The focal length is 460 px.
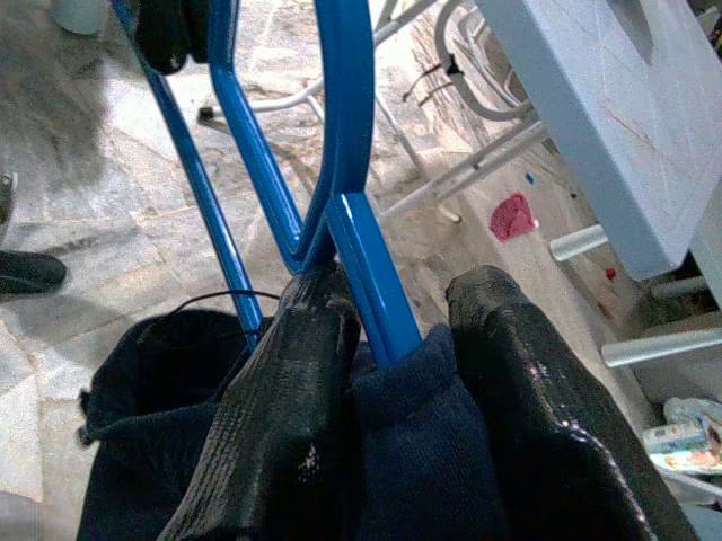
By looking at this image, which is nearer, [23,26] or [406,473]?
[406,473]

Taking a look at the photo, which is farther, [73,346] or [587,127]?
[73,346]

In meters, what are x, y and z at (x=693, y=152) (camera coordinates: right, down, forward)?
(0.438, -0.151, 0.596)

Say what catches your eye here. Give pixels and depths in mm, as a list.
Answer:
- blue bar [350,134]: 91 mm

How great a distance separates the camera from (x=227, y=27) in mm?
194

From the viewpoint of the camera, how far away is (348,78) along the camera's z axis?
90 mm

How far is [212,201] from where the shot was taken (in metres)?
0.251

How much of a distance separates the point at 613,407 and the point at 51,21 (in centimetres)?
120.6

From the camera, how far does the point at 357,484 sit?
7.2 centimetres

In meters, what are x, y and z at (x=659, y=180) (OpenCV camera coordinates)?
(0.323, -0.094, 0.489)

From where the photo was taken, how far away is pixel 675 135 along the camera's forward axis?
57.4cm

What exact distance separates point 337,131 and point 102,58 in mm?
1101

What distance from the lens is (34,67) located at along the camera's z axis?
34.91 inches

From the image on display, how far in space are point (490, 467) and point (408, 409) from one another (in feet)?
0.047

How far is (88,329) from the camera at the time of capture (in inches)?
31.65

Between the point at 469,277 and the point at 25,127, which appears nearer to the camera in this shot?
the point at 469,277

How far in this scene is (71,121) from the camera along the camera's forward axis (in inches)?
35.14

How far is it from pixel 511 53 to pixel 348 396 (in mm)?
472
